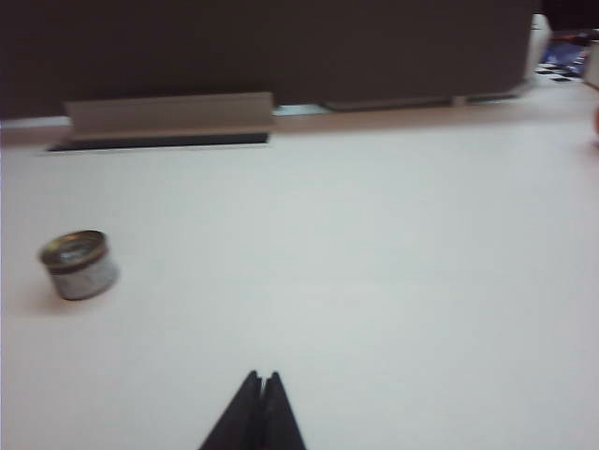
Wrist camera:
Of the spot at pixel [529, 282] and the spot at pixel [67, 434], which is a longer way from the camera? That would be the spot at pixel [529, 282].
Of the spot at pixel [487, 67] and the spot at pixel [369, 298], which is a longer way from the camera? That would be the spot at pixel [487, 67].
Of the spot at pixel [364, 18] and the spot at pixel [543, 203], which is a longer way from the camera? That would be the spot at pixel [364, 18].
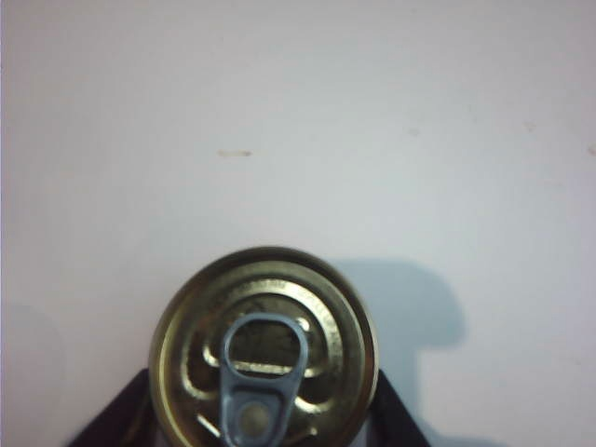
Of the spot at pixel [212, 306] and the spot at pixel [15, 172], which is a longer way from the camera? That would be the spot at pixel [15, 172].
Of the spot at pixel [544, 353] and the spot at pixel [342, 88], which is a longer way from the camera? That would be the spot at pixel [342, 88].
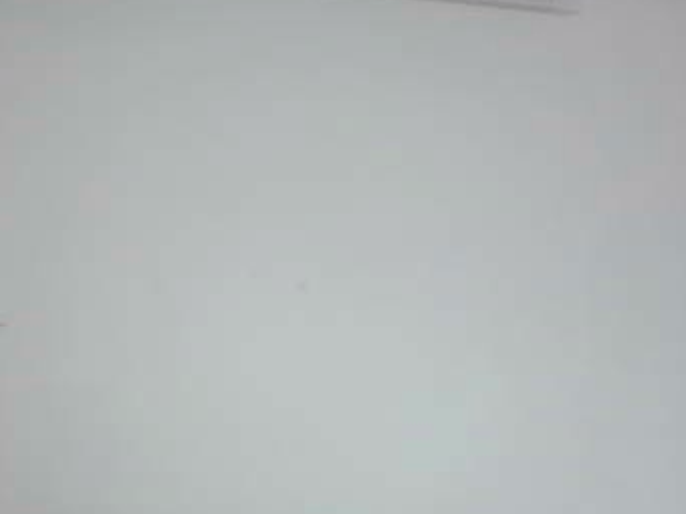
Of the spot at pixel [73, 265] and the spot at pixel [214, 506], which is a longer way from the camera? That would be the spot at pixel [73, 265].
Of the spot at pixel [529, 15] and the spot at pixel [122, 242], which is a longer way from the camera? That would be the spot at pixel [529, 15].
